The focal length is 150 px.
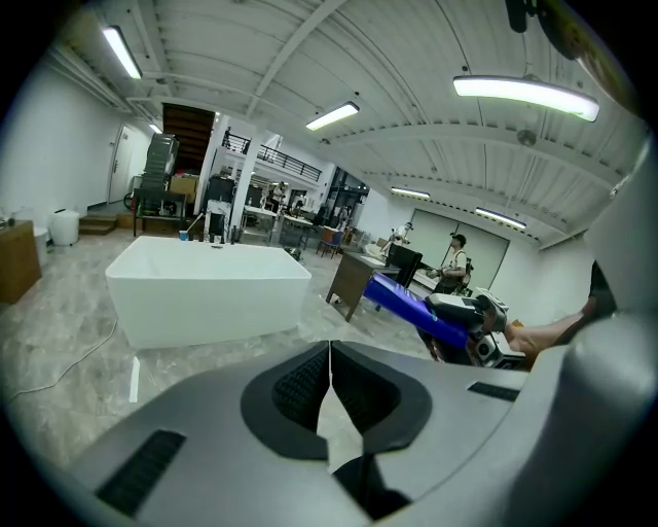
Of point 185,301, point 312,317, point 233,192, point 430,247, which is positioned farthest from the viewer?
point 430,247

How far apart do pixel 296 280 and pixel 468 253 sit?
17.604 ft

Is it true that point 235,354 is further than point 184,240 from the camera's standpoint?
No

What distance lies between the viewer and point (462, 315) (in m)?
0.185

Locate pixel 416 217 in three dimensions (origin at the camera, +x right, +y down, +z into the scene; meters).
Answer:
(3.064, -1.635, 4.837)

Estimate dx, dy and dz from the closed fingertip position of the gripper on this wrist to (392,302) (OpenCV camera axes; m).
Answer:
(0.083, 0.000, 0.099)

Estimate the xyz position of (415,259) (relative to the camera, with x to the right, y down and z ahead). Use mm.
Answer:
(1535, -86, 2515)

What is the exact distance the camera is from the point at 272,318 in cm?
119.0

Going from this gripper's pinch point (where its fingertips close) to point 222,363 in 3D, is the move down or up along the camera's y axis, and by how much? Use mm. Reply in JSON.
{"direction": "down", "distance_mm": 608}

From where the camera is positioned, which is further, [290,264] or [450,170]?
[450,170]

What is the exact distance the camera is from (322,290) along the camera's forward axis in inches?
92.97

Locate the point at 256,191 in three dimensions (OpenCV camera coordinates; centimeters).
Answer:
(-166.1, -168.7, 321.4)

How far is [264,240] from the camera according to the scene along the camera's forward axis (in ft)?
12.111

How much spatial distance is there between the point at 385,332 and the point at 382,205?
4.741 meters

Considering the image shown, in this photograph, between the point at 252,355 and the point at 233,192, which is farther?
the point at 233,192

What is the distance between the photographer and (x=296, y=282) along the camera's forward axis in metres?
1.190

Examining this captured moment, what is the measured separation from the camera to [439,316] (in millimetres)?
193

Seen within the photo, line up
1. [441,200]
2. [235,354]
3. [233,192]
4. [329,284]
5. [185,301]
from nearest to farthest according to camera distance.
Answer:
[185,301] < [235,354] < [329,284] < [233,192] < [441,200]

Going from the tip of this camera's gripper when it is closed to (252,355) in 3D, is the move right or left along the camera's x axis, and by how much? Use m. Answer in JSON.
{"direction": "left", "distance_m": 0.568}

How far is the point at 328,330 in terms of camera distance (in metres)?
1.550

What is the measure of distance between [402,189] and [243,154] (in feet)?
24.730

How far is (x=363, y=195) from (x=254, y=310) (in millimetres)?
5054

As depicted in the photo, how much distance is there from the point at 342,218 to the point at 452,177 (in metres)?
3.397

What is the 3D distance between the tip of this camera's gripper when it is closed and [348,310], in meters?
2.040

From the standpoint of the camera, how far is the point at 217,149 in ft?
9.574

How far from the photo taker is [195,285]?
722 millimetres

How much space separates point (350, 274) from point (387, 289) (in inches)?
62.51
